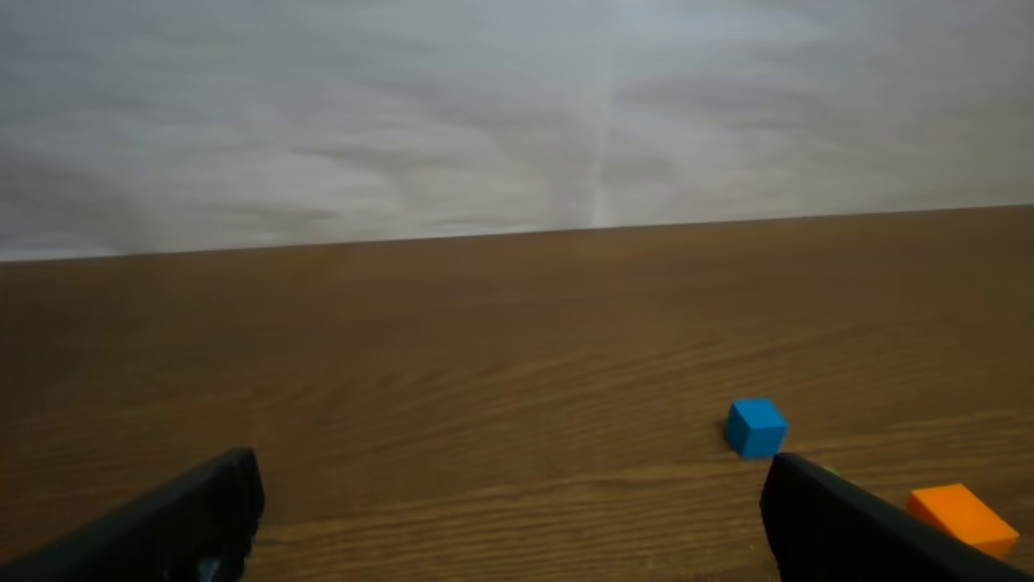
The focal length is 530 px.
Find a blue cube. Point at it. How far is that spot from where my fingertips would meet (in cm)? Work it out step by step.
Where the fingertips would meet: pixel (507, 486), depth ≈ 9.6 cm
Blue cube: pixel (753, 427), depth ≈ 33.8 cm
Forward = object depth − fingertip depth = 33.8 − 9.6 = 24.2 cm
Right of the fingertips ≈ 16.1 cm
Down from the fingertips ≈ 5.2 cm
Total distance = √(forward² + right² + down²) = √(24.2² + 16.1² + 5.2²) = 29.5 cm
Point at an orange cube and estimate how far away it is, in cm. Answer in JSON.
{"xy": [962, 518], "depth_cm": 21.9}
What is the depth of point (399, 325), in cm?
47.4
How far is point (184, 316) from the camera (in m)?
0.478
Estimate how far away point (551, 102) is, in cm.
59.5
